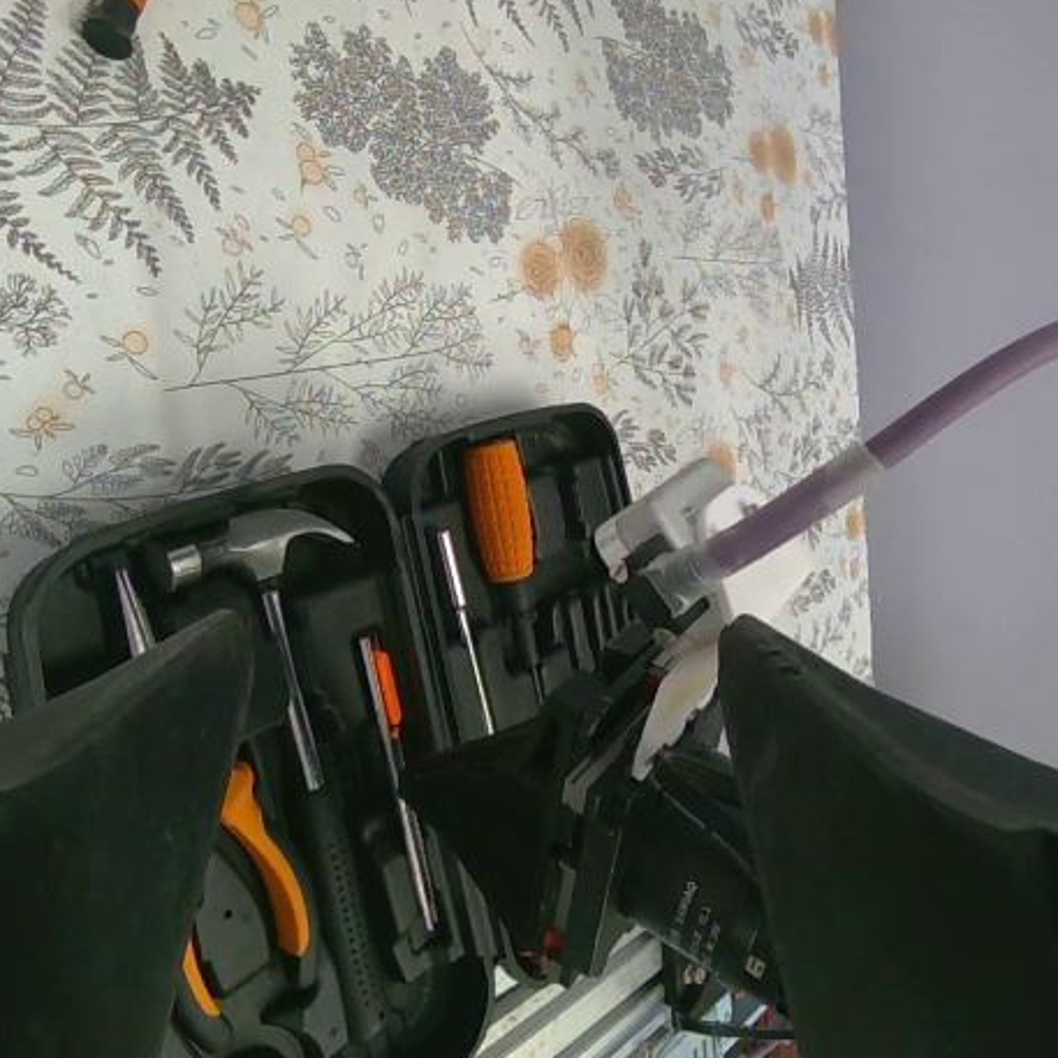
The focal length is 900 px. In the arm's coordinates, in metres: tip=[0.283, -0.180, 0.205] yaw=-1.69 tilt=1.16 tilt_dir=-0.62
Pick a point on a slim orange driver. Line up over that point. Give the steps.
Slim orange driver: at (109, 28)
Going straight down, the gripper lands at: (49, 599)
Error right in the image ≈ 0.013 m
Error up in the image ≈ 0.186 m
Image right, in the arm's axes = (cos(yaw), sin(yaw)) = (cos(-1.69), sin(-1.69)) = (-0.119, -0.993)
Image up, in the arm's axes = (-sin(yaw), cos(yaw)) = (0.993, -0.119)
Move = error right * image right + error up * image up = 0.013 * (-0.119, -0.993) + 0.186 * (0.993, -0.119) = (0.183, -0.035) m
Goal = tip + move = (0.283, -0.180) + (0.183, -0.035) = (0.466, -0.215) m
Length of the move = sqrt(0.183^2 + (-0.035)^2) = 0.186 m
Lined up to begin with (within 0.02 m)? 0.186 >= 0.02, so no
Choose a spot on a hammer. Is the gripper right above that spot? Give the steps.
Hammer: at (253, 549)
Going straight down, the gripper lands at: (49, 599)
Error right in the image ≈ 0.063 m
Error up in the image ≈ 0.017 m
Image right, in the arm's axes = (cos(yaw), sin(yaw)) = (cos(-1.69), sin(-1.69)) = (-0.119, -0.993)
Image up, in the arm's axes = (-sin(yaw), cos(yaw)) = (0.993, -0.119)
Move = error right * image right + error up * image up = 0.063 * (-0.119, -0.993) + 0.017 * (0.993, -0.119) = (0.009, -0.065) m
Goal = tip + move = (0.283, -0.180) + (0.009, -0.065) = (0.292, -0.245) m
Length of the move = sqrt(0.009^2 + (-0.065)^2) = 0.066 m
Lined up (within 0.02 m)? 0.066 >= 0.02, so no
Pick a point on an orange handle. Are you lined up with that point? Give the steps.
Orange handle: at (494, 468)
Going straight down, the gripper lands at: (49, 599)
Error right in the image ≈ 0.178 m
Error up in the image ≈ 0.054 m
Image right, in the arm's axes = (cos(yaw), sin(yaw)) = (cos(-1.69), sin(-1.69)) = (-0.119, -0.993)
Image up, in the arm's axes = (-sin(yaw), cos(yaw)) = (0.993, -0.119)
Move = error right * image right + error up * image up = 0.178 * (-0.119, -0.993) + 0.054 * (0.993, -0.119) = (0.032, -0.183) m
Goal = tip + move = (0.283, -0.180) + (0.032, -0.183) = (0.315, -0.363) m
Length of the move = sqrt(0.032^2 + (-0.183)^2) = 0.186 m
Lined up (within 0.02 m)? 0.186 >= 0.02, so no
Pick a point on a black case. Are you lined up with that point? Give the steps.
Black case: at (429, 982)
Going straight down, the gripper lands at: (49, 599)
Error right in the image ≈ 0.158 m
Error up in the image ≈ -0.164 m
Image right, in the arm's axes = (cos(yaw), sin(yaw)) = (cos(-1.69), sin(-1.69)) = (-0.119, -0.993)
Image up, in the arm's axes = (-sin(yaw), cos(yaw)) = (0.993, -0.119)
Move = error right * image right + error up * image up = 0.158 * (-0.119, -0.993) + (-0.164) * (0.993, -0.119) = (-0.182, -0.137) m
Goal = tip + move = (0.283, -0.180) + (-0.182, -0.137) = (0.101, -0.317) m
Length of the move = sqrt((-0.182)^2 + (-0.137)^2) = 0.228 m
Lined up (within 0.02 m)? 0.228 >= 0.02, so no
